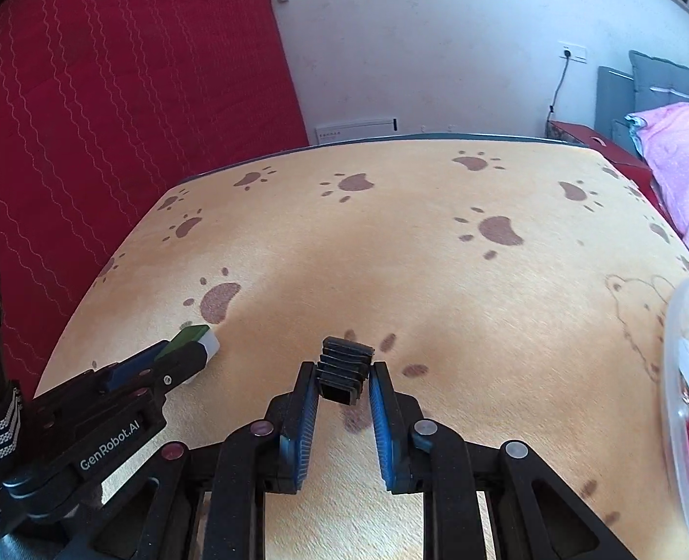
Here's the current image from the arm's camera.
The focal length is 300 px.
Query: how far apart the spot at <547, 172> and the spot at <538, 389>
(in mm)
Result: Estimated: 287 mm.
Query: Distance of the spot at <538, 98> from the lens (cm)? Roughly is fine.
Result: Close to 103 cm.
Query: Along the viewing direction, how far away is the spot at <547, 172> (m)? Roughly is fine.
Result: It's roughly 0.29 m from the lens.
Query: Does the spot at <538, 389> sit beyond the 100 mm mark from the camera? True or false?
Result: true
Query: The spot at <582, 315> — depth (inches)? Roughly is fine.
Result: 6 in, roughly.
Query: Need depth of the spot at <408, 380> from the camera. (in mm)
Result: I'd say 161 mm.
